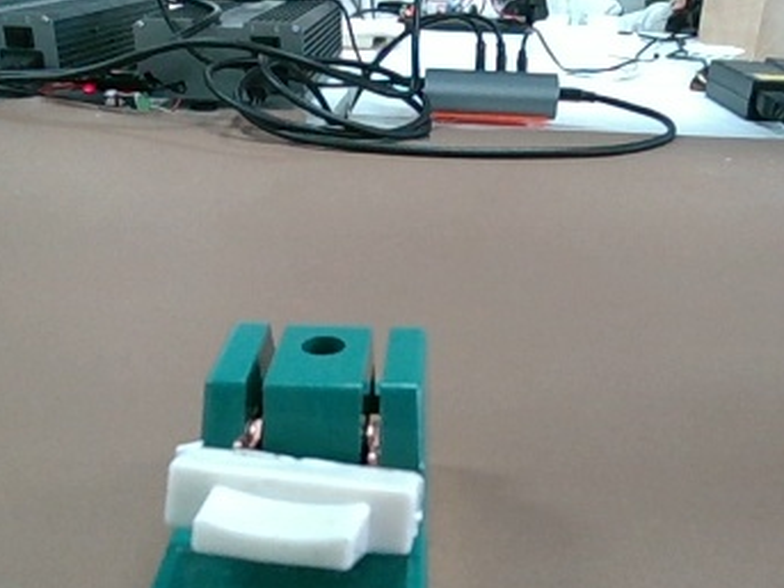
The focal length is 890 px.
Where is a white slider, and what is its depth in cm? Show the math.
Location: (254, 504)
Edge pixels: (168, 494), (418, 526)
Apparent size = sqrt((418 - 168)**2 + (526 - 494)**2) = 252 px
Actual size ~ 3.8 cm
Distance from the camera = focal length * actual size / apparent size = 890 * 3.8 / 252 = 13.4 cm
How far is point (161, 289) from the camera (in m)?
0.326
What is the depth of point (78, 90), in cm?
60.6
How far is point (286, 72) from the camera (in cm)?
58.7
